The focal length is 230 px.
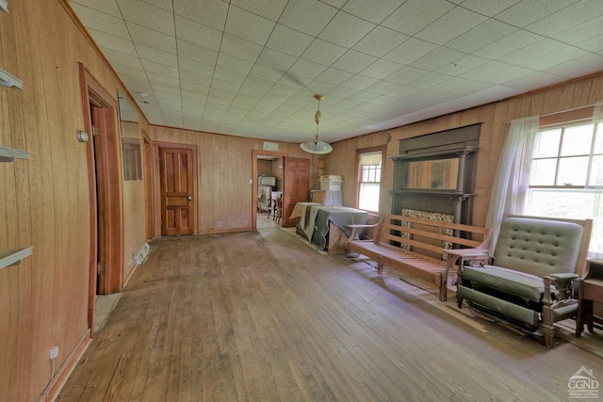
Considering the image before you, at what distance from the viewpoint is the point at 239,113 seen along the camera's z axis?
3.92m

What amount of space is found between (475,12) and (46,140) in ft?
9.04

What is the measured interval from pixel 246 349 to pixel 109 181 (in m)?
2.24

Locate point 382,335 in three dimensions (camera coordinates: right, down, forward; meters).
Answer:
(0.70, 1.17, 2.00)

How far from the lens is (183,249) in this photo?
435cm

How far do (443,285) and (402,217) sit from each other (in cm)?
142

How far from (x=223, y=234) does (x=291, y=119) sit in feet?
10.7

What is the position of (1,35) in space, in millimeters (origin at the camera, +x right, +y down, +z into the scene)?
(-1268, -700, 974)

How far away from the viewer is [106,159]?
243 centimetres

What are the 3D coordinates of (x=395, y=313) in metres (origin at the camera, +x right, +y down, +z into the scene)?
(0.95, 1.15, 2.35)

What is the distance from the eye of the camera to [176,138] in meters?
5.20

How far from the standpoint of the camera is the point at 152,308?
7.73 feet

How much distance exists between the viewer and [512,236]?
2588 millimetres

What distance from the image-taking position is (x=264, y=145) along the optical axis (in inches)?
244

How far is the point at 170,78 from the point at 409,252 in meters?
3.93

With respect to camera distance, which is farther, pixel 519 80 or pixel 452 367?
pixel 519 80

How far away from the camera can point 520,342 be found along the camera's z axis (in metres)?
1.94

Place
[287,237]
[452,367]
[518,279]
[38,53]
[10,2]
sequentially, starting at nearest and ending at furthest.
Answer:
[10,2] → [38,53] → [452,367] → [518,279] → [287,237]

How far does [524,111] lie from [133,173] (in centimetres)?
512

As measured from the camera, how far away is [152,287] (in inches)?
110

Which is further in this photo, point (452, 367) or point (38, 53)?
point (452, 367)

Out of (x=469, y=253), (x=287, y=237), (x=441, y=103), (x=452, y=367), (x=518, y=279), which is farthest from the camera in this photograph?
(x=287, y=237)

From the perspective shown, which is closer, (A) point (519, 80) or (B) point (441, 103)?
(A) point (519, 80)
